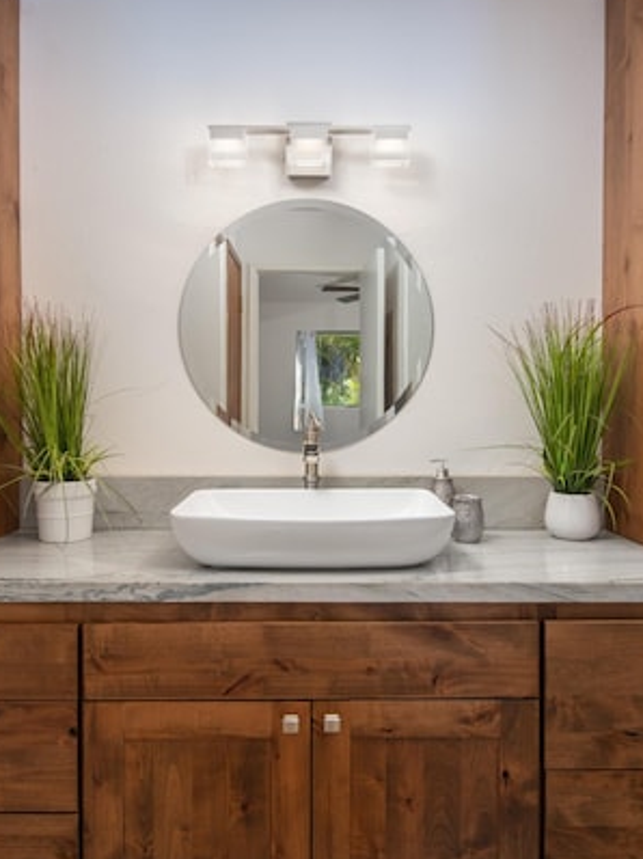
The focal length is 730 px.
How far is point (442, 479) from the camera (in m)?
1.967
